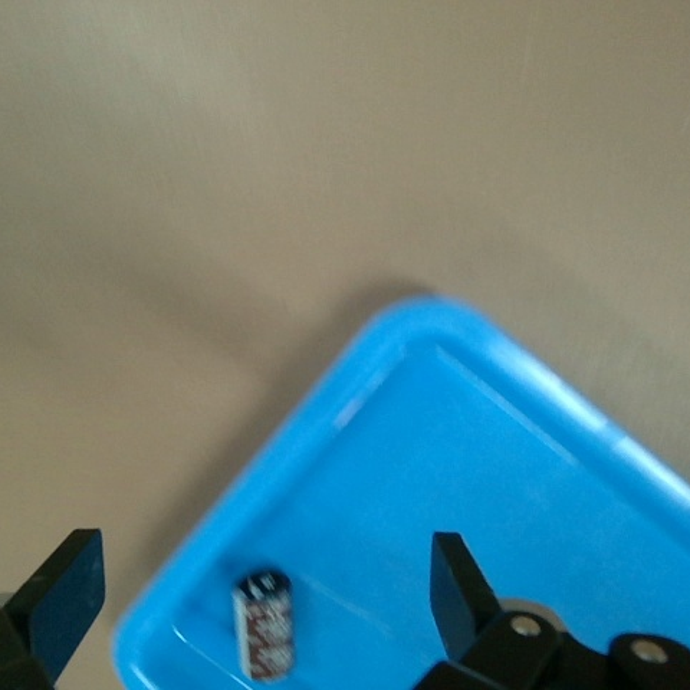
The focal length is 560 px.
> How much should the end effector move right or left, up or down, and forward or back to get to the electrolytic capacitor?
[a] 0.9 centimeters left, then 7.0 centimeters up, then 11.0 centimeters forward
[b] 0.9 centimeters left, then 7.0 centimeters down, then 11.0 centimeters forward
[b] 0.9 centimeters left, then 7.0 centimeters down, then 11.0 centimeters forward
